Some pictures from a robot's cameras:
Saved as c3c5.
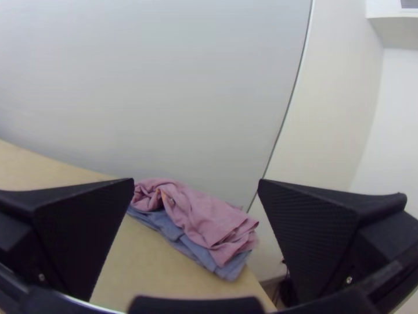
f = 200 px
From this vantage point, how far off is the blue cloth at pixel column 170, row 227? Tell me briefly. About 36.4 centimetres from the camera.
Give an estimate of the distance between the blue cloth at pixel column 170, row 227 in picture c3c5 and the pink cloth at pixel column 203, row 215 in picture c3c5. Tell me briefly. About 7.3 centimetres, straight-line.
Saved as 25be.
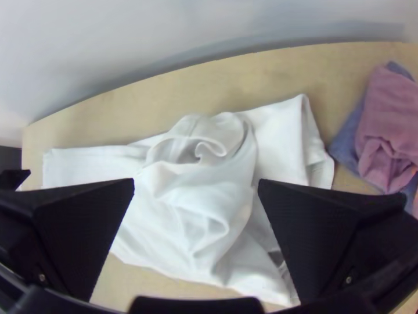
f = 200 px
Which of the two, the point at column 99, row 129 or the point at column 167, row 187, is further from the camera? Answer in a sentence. That would be the point at column 99, row 129.
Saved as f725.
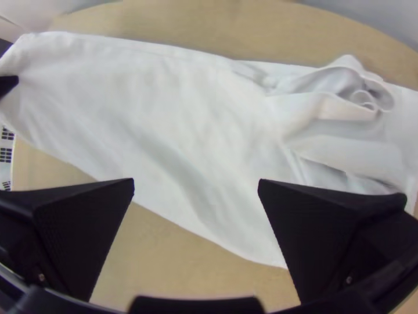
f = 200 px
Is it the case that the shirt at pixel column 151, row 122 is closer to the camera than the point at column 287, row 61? No
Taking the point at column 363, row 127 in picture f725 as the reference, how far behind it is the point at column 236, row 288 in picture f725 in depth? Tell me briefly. 4.4 centimetres.
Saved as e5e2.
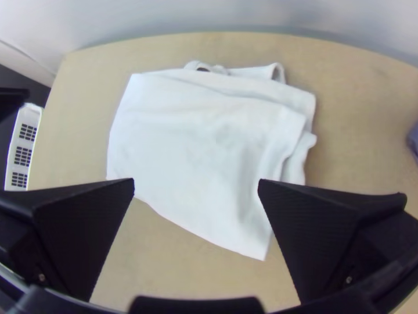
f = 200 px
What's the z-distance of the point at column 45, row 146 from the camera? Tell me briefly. 47.3 centimetres or so.
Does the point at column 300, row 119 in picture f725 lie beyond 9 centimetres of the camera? Yes
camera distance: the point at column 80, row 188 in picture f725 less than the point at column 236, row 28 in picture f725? Yes
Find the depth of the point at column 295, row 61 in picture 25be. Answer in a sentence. That's 22.0 centimetres.
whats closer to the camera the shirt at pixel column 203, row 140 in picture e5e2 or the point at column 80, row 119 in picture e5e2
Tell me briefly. The shirt at pixel column 203, row 140 in picture e5e2.
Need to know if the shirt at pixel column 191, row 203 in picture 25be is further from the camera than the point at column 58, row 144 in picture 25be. No
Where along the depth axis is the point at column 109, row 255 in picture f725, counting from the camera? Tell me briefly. Estimated at 27.6 centimetres.
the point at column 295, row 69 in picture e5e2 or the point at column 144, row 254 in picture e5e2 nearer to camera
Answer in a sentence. The point at column 295, row 69 in picture e5e2 is in front.
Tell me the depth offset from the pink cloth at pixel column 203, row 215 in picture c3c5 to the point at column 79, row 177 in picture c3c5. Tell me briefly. By about 9.9 centimetres.
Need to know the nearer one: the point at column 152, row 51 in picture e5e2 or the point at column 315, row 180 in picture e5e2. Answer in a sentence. That's the point at column 315, row 180 in picture e5e2.
